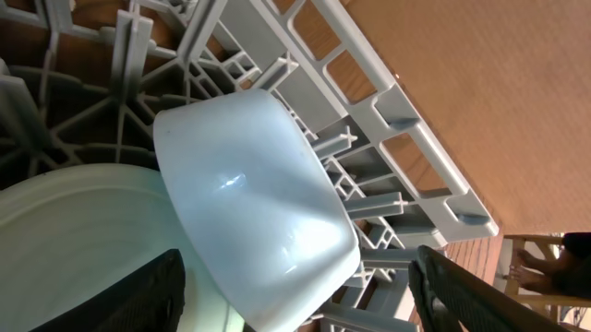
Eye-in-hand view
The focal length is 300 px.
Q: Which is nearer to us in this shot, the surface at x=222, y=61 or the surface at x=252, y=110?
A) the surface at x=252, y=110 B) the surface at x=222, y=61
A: A)
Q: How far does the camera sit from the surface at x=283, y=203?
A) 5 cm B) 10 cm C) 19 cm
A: B)
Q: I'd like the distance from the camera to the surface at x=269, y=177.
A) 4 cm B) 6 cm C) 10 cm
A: C)
